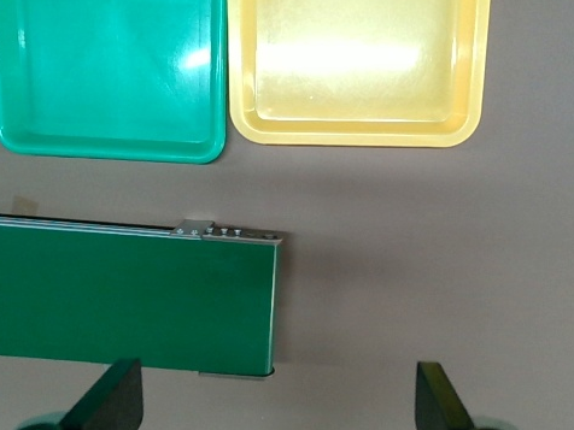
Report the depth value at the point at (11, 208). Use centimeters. The z-distance from the camera to the point at (11, 208) is 56.6 cm.
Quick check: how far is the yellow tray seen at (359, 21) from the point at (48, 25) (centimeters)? As the crow flies, the yellow tray seen at (359, 21) to the point at (48, 25) is 33.8 cm.
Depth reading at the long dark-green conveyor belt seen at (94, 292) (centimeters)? The photo places the long dark-green conveyor belt seen at (94, 292) at a depth of 50.6 cm.
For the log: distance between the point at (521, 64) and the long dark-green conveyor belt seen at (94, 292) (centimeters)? The distance of the point at (521, 64) from the long dark-green conveyor belt seen at (94, 292) is about 52.0 cm.
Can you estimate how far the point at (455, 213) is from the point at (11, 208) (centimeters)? The direct distance between the point at (11, 208) and the point at (455, 213) works out to 52.0 cm.
